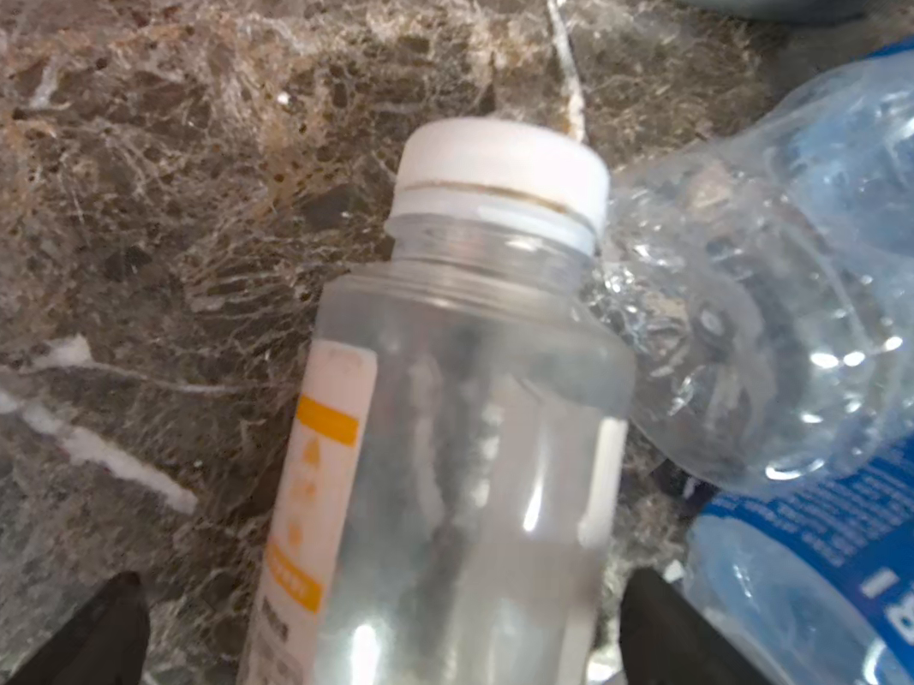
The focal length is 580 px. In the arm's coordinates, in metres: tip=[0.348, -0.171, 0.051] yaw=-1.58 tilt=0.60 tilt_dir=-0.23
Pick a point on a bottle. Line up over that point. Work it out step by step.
Bottle: pixel (409, 683)
Where the gripper would land: (374, 604)
Error right in the image ≈ 0.003 m
Error up in the image ≈ -0.005 m
Image right, in the arm's axes = (cos(yaw), sin(yaw)) = (cos(-1.58), sin(-1.58)) = (-0.009, -1.000)
Image up, in the arm's axes = (-sin(yaw), cos(yaw)) = (1.000, -0.009)
Move = error right × image right + error up × image up = 0.003 × (-0.009, -1.000) + (-0.005) × (1.000, -0.009) = (-0.005, -0.003) m
Target = tip + move = (0.348, -0.171) + (-0.005, -0.003) = (0.343, -0.174) m
Distance to move = √((-0.005)² + (-0.003)²) = 0.006 m
Lined up to begin with (within 0.02 m)? 0.006 < 0.02, so yes
